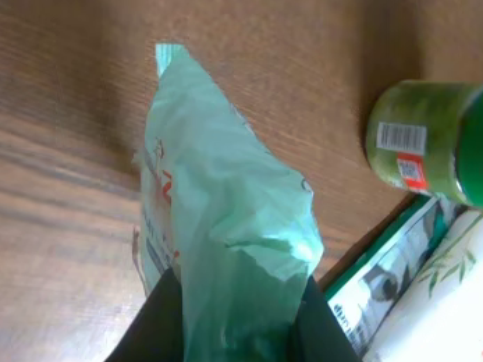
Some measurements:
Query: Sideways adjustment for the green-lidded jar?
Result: Right by 114 millimetres.
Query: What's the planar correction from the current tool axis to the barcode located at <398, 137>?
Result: Right by 93 millimetres and down by 37 millimetres.
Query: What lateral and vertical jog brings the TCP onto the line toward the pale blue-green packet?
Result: Right by 0 millimetres and up by 22 millimetres.
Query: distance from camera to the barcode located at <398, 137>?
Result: 250 millimetres.
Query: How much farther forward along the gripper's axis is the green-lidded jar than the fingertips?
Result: 127 millimetres.
